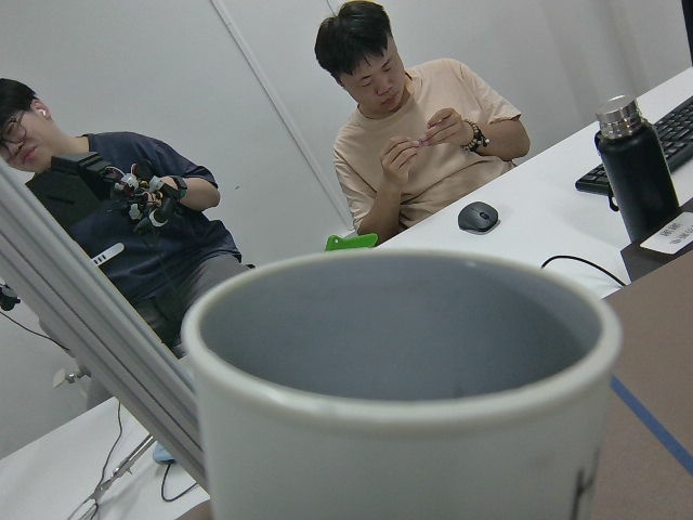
1. Camera distance of the spot at pixel (113,468) (inches)?
roughly 39.6 inches
2. What's the distance to the spot at pixel (300,30) from the camera position (inches)?
roughly 85.0 inches
3. depth of the spot at pixel (270,467)
I need it in inches.
roughly 3.2 inches
4. Depth estimate for the spot at pixel (671,94), please. I need it in inches.
roughly 42.8 inches
5. Which is nearer in depth, the spot at pixel (240,54) or the spot at pixel (565,223)?
the spot at pixel (565,223)
